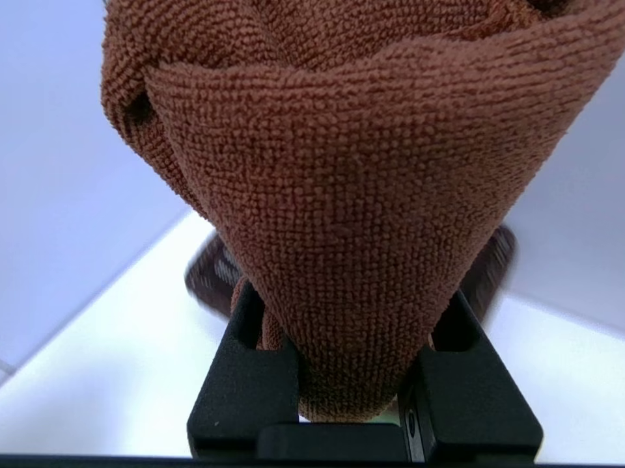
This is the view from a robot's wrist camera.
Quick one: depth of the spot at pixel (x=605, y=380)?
0.366 m.
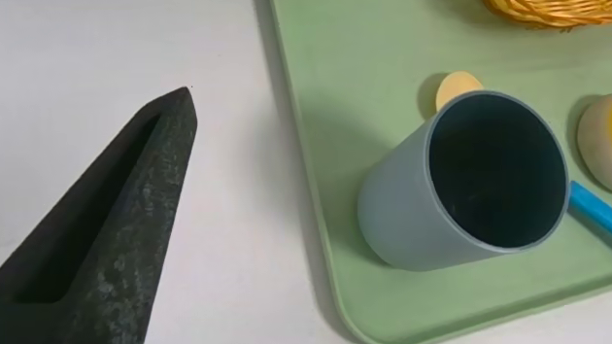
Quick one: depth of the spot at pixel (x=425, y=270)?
0.337 m.
